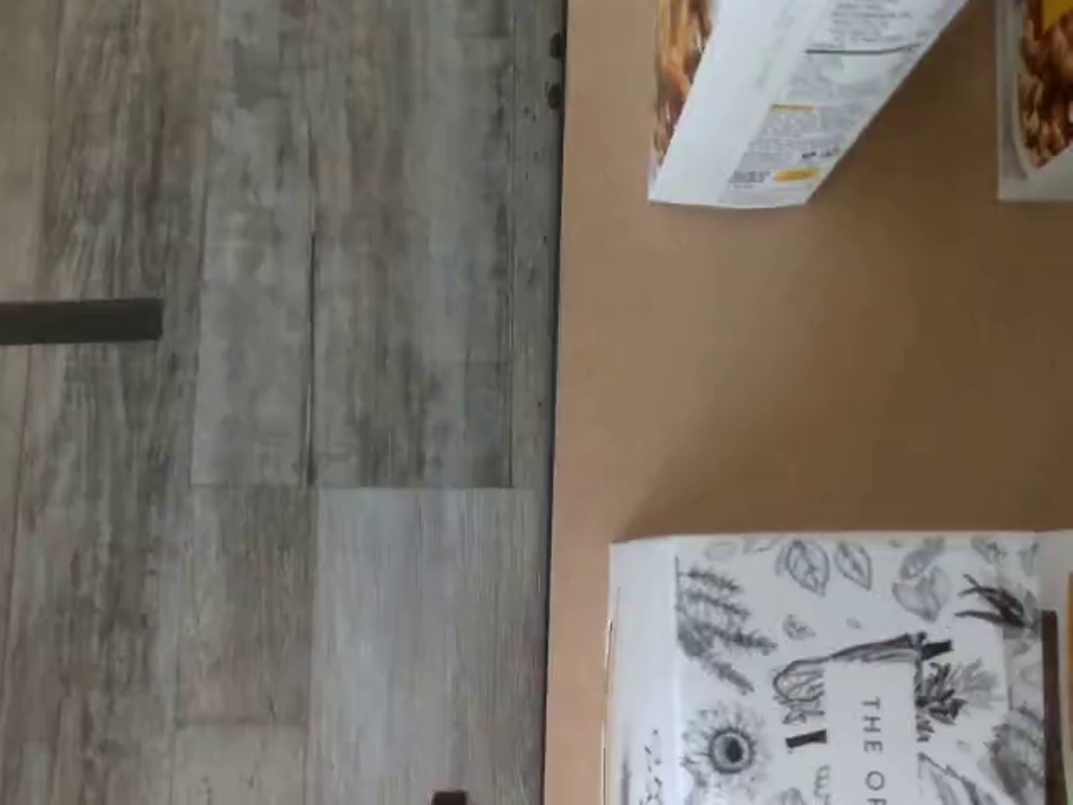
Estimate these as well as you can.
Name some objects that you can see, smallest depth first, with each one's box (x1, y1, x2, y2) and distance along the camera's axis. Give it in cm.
1. white food box: [602, 533, 1073, 805]; 16.9 cm
2. white food box: [649, 0, 966, 208]; 28.2 cm

